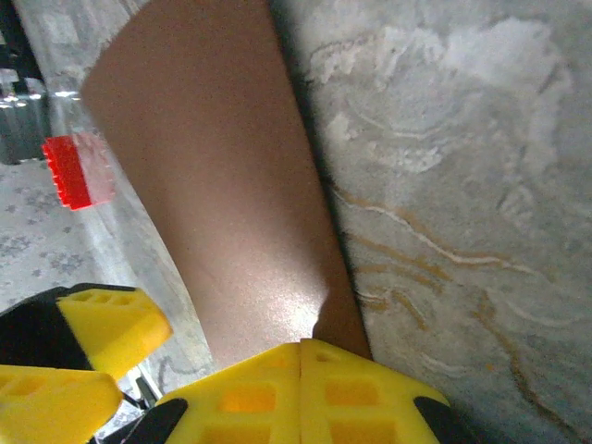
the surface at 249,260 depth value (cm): 10.1
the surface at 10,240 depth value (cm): 59.2
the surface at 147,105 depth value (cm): 11.7
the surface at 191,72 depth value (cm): 8.9
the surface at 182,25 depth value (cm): 8.5
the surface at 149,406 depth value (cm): 48.7
